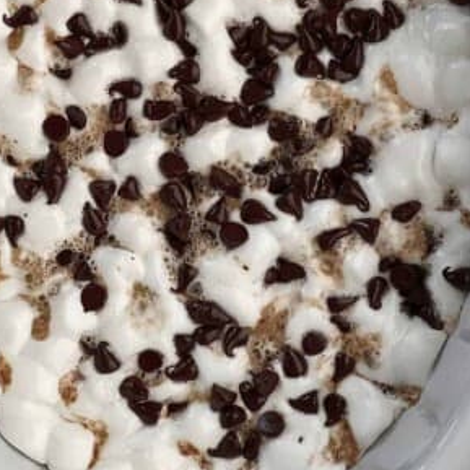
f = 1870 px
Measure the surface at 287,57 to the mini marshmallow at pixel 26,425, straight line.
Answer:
0.128 m
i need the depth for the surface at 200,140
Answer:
0.532 m
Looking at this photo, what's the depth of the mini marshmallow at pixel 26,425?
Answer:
0.532 m
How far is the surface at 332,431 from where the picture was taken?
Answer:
0.543 m
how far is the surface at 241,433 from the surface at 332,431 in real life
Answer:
0.027 m
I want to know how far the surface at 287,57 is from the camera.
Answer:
0.533 m
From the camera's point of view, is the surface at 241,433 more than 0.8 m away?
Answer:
no
